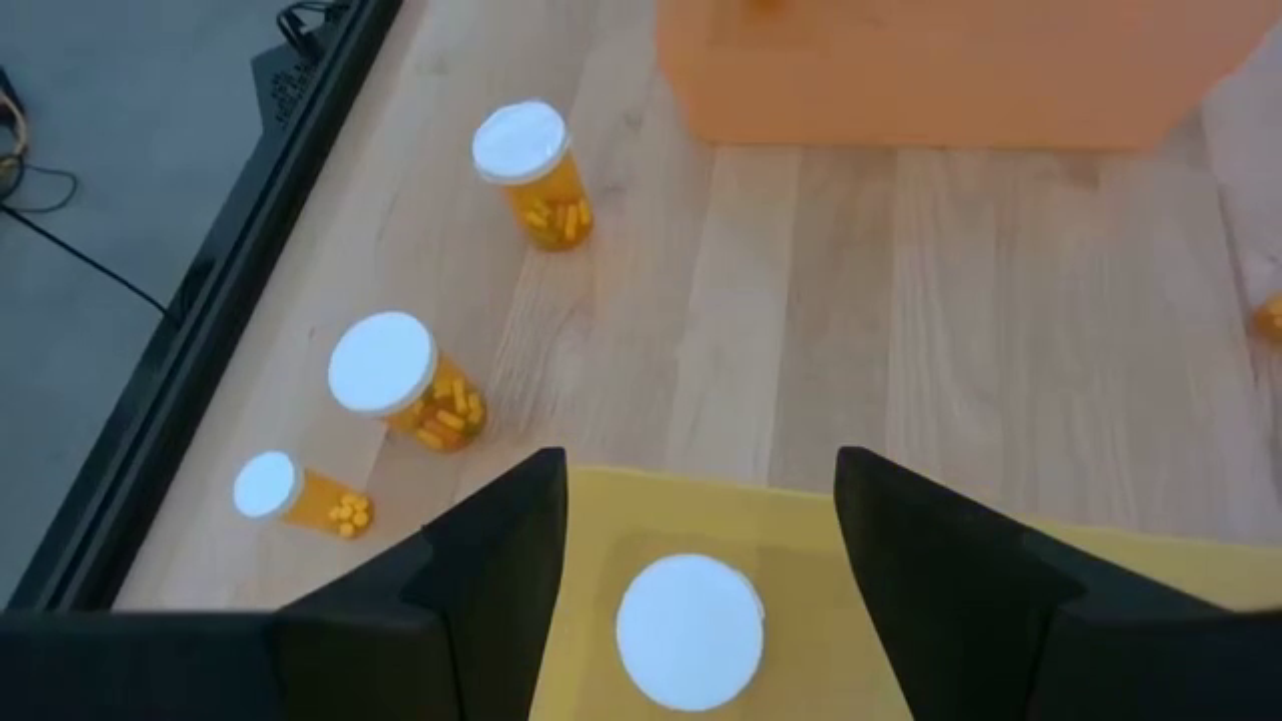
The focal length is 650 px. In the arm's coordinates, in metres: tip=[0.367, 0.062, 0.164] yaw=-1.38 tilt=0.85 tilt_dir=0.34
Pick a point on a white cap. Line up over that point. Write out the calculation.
White cap: pixel (688, 629)
Where the gripper would land: (739, 584)
Offset right in the picture ≈ -0.016 m
Offset up in the picture ≈ -0.013 m
Picture right, in the arm's axes = (cos(yaw), sin(yaw)) = (cos(-1.38), sin(-1.38)) = (0.190, -0.982)
Picture up, in the arm's axes = (-sin(yaw), cos(yaw)) = (0.982, 0.190)
Move = offset right * picture right + offset up * picture up = -0.016 * (0.190, -0.982) + (-0.013) * (0.982, 0.190) = (-0.016, 0.013) m
New position = tip + move = (0.367, 0.062) + (-0.016, 0.013) = (0.351, 0.075) m
Length of the move = sqrt((-0.016)^2 + 0.013^2) = 0.021 m
Lined up to begin with (within 0.02 m)? 0.021 >= 0.02, so no
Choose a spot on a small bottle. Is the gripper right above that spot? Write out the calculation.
Small bottle: pixel (397, 381)
Where the gripper would land: (739, 584)
Offset right in the picture ≈ -0.127 m
Offset up in the picture ≈ 0.081 m
Picture right, in the arm's axes = (cos(yaw), sin(yaw)) = (cos(-1.38), sin(-1.38)) = (0.190, -0.982)
Picture up, in the arm's axes = (-sin(yaw), cos(yaw)) = (0.982, 0.190)
Move = offset right * picture right + offset up * picture up = -0.127 * (0.190, -0.982) + 0.081 * (0.982, 0.190) = (0.055, 0.140) m
New position = tip + move = (0.367, 0.062) + (0.055, 0.140) = (0.422, 0.202) m
Length of the move = sqrt(0.055^2 + 0.140^2) = 0.150 m
Lined up (within 0.02 m)? 0.150 >= 0.02, so no
